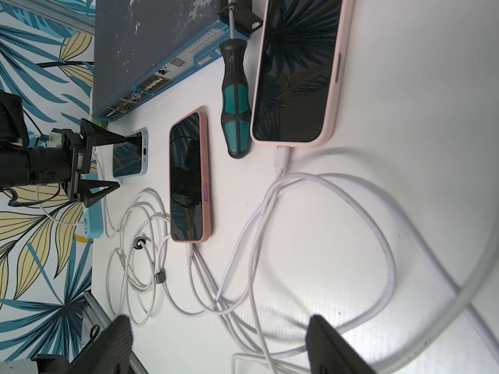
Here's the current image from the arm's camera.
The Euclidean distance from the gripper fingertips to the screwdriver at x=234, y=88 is 19 cm.
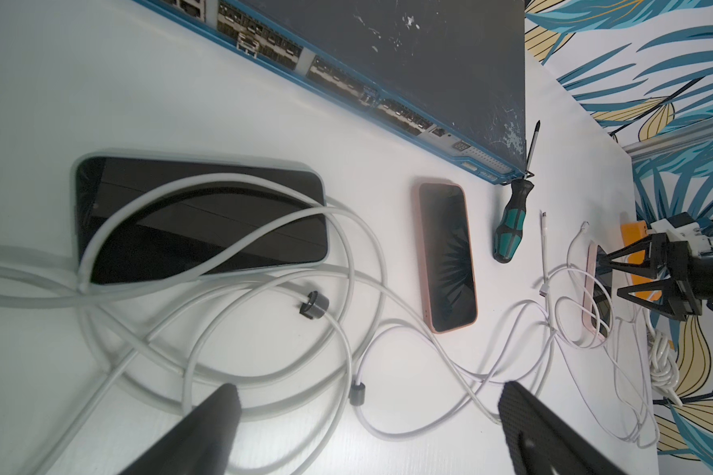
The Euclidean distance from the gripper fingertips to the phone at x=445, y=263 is 21 cm.
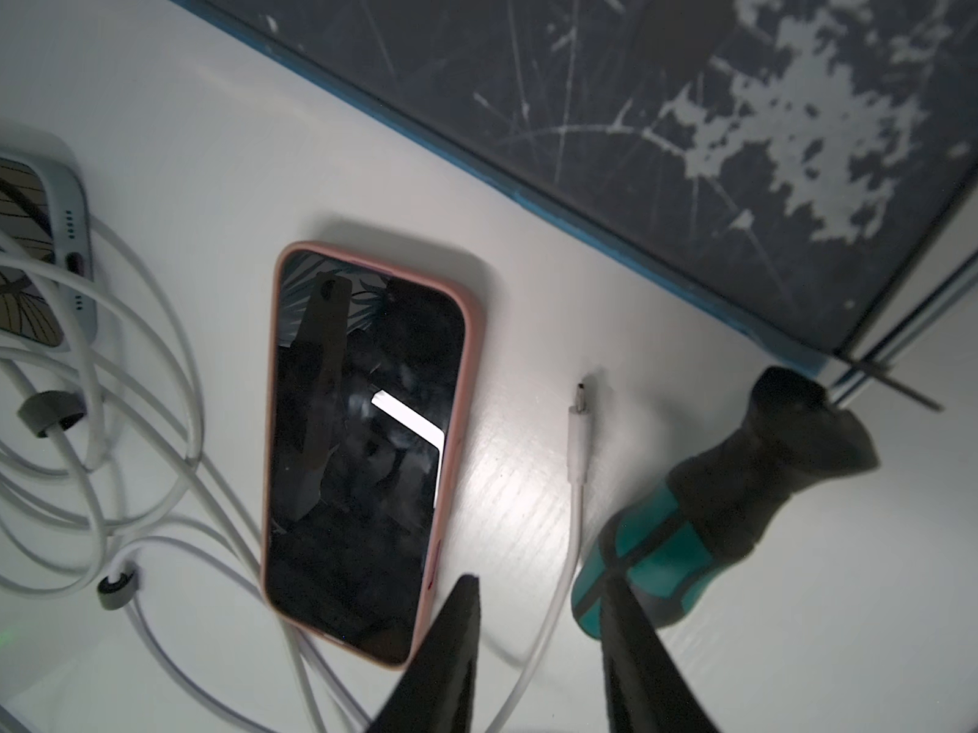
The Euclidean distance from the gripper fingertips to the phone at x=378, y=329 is 9 cm.
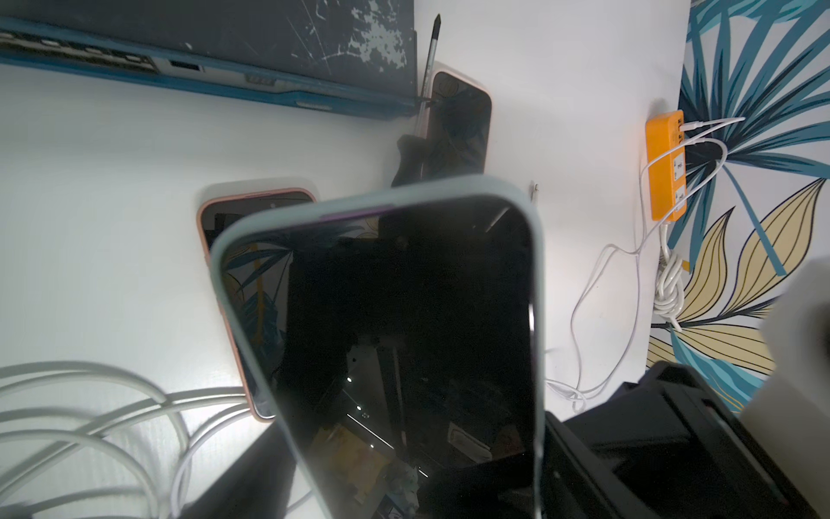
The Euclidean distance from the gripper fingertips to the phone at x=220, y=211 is 17 cm.
